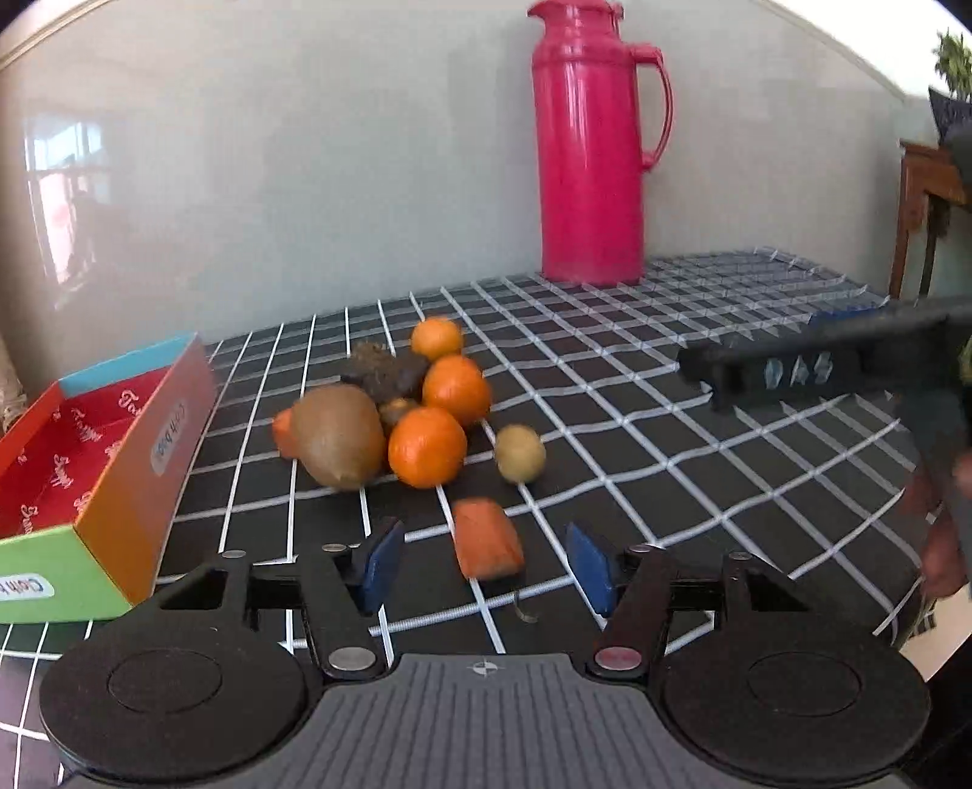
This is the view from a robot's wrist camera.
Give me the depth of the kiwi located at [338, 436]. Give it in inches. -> It's about 8.4 inches away.
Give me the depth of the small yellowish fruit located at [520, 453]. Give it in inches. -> It's about 8.6 inches away.
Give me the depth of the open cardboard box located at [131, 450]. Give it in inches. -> It's about 7.1 inches away.
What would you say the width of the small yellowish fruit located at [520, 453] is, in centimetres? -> Probably around 2.6 centimetres.
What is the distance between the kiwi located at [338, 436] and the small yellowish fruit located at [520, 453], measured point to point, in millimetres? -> About 89 millimetres.
